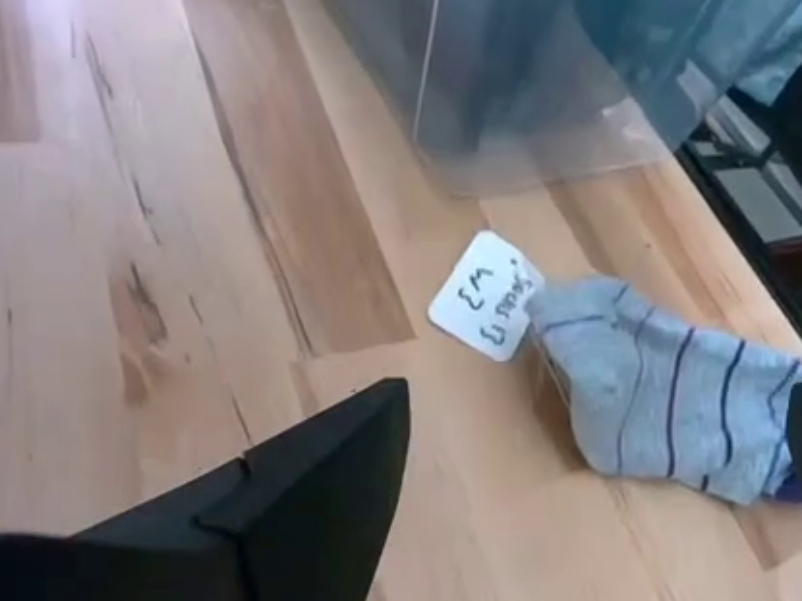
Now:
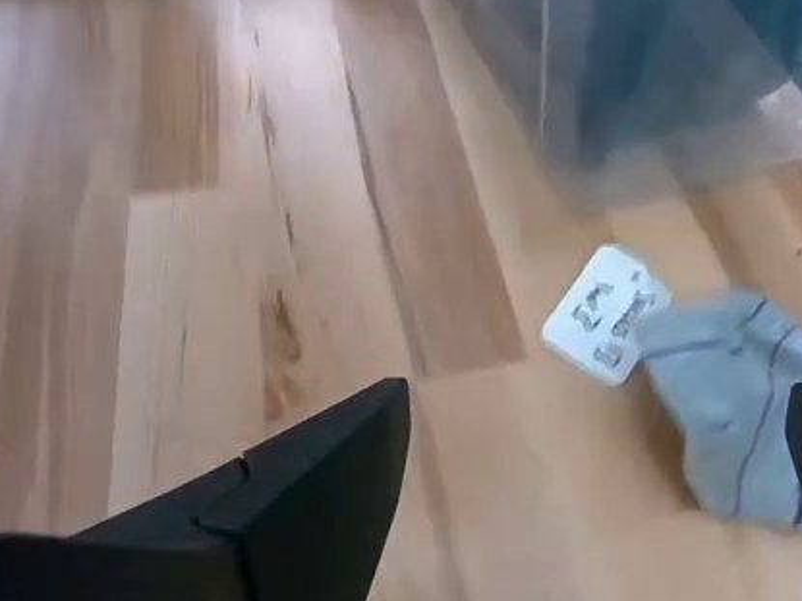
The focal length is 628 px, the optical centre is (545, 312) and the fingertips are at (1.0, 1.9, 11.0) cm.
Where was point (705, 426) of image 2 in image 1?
[597, 391]
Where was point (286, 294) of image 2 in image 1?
[142, 268]
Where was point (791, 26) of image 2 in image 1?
[632, 50]
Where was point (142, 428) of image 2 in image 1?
out of view
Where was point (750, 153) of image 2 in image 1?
[598, 156]
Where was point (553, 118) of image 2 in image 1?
[430, 106]
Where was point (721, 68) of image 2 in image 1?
[574, 80]
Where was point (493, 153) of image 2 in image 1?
[363, 136]
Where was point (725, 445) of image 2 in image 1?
[609, 409]
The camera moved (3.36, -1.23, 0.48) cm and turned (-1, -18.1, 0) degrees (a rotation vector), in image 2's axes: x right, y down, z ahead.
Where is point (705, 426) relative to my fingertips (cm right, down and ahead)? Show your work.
In image 1: (597, 391)
Lens distortion: small
Corrected for the turn = (597, 391) rotated by (1, 18.1, 0) degrees = (809, 386)
Parallax in x = 809 − 705 = 104 px
Pixels from centre = 809 − 545 = 264 px
Depth = (focal length × move right − pixels from centre × move ahead) / parallax = (628 × 3.36 − 264 × 0.48) / 104 = (2110.08 − 126.72) / 104 = 1983.36 / 104 = 19.1 cm
Right of the camera = (x − centre x) × depth / focal length = (705 − 545) × 19.1 / 628 = 4.9 cm
Down from the camera = (y − centre y) × depth / focal length = (426 − 312) × 19.1 / 628 = 3.5 cm
Offset = (right, down, depth) − fingertips = (4.9, 3.5, 19.1) − (1.0, 1.9, 11.0) = (3.9, 1.6, 8.1) cm
Between the fingers? no
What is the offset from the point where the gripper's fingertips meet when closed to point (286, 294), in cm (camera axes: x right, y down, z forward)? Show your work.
In image 1: (142, 268)
Lens distortion: small
Corrected for the turn = (142, 268) rotated by (1, 18.1, 0) degrees = (381, 263)
Parallax in x = 381 − 286 = 95 px
Pixels from centre = 381 − 545 = -164 px
Depth = (focal length × move right − pixels from centre × move ahead) / parallax = (628 × 3.36 − (-164) × 0.48) / 95 = (2110.08 − (-78.72)) / 95 = 2188.8 / 95 = 23.0 cm
Right of the camera = (x − centre x) × depth / focal length = (286 − 545) × 23.0 / 628 = -9.5 cm
Down from the camera = (y − centre y) × depth / focal length = (294 − 312) × 23.0 / 628 = -0.7 cm
Offset = (right, down, depth) − fingertips = (-9.5, -0.7, 23.0) − (1.0, 1.9, 11.0) = (-10.5, -2.6, 12.0) cm
Between the fingers? no
